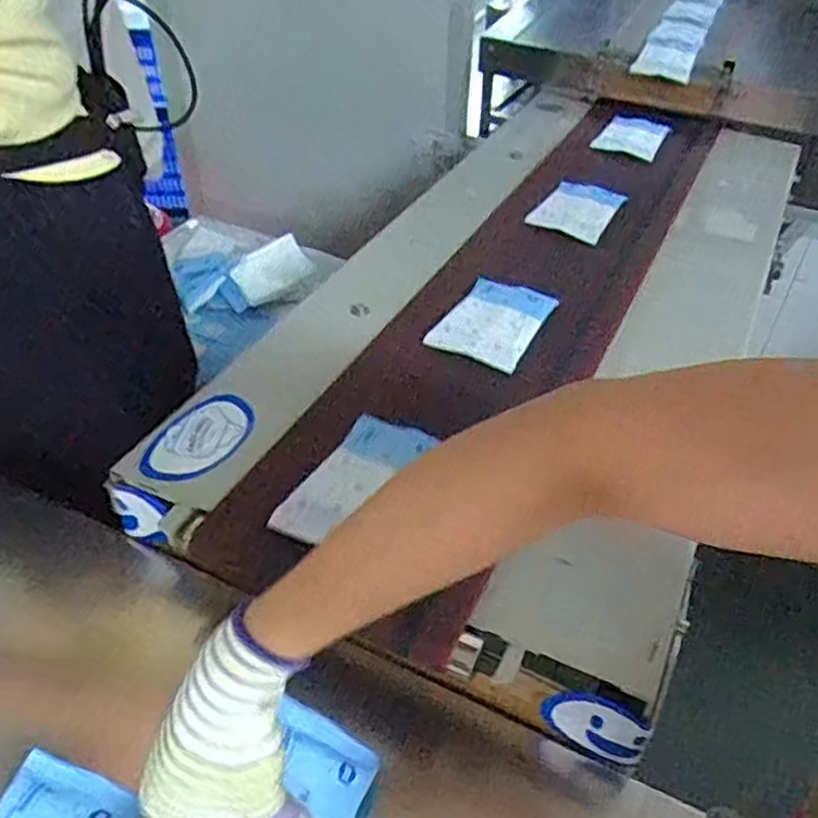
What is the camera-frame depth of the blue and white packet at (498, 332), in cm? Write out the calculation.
Edges: (422, 343), (559, 300)
True size across the line of sight ~ 13.6 cm
Apparent size = sqrt((559 - 422)**2 + (343 - 300)**2) = 144 px
Focal length ~ 740 px
Distance from the camera = focal length * true size / apparent size = 740 * 13.6 / 144 = 69.9 cm
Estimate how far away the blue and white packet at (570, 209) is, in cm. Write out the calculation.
Edges: (524, 221), (627, 198)
True size across the line of sight ~ 12.8 cm
Apparent size = sqrt((627 - 524)**2 + (221 - 198)**2) = 106 px
Distance from the camera = focal length * true size / apparent size = 740 * 12.8 / 106 = 89.4 cm
